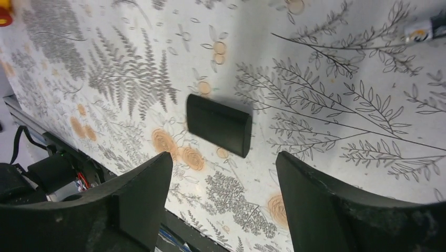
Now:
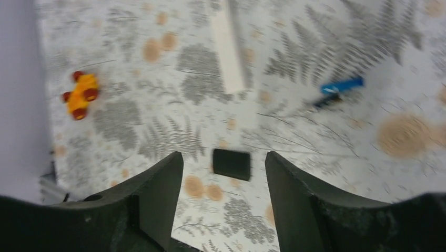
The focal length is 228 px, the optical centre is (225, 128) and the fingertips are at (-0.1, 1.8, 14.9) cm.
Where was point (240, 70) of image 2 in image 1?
out of view
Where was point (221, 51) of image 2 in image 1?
out of view
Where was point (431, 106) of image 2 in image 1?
out of view
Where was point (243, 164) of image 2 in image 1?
[238, 131]
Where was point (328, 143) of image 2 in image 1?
[427, 119]
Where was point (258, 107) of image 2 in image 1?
[276, 19]
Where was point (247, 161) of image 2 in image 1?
[244, 126]
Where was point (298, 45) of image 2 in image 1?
out of view
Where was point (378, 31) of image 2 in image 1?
out of view
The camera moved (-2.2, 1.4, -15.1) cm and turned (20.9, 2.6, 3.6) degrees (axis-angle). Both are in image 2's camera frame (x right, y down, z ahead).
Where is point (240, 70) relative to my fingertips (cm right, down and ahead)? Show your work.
Same point in image 1: out of view, so can't triangulate
Depth ≈ 28.1 cm
Right of the camera = (x - centre x) * depth / focal length = (240 - 225) * 28.1 / 228 = 1.8 cm
Down from the camera = (y - centre y) * depth / focal length = (70 - 128) * 28.1 / 228 = -7.1 cm
From the fingertips = (right, down, depth) - fingertips = (1.8, -7.1, 28.1) - (-0.1, 1.8, 14.9) = (1.9, -8.9, 13.2) cm
If I closed now, would that point be between the fingertips? no
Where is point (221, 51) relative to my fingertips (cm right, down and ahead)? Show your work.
Same point in image 1: out of view, so can't triangulate
Depth ≈ 28.9 cm
Right of the camera ≈ -0.4 cm
Down from the camera ≈ -9.9 cm
From the fingertips = (right, down, depth) - fingertips = (-0.4, -9.9, 28.9) - (-0.1, 1.8, 14.9) = (-0.3, -11.7, 14.0) cm
If I closed now, would that point be between the fingertips? no
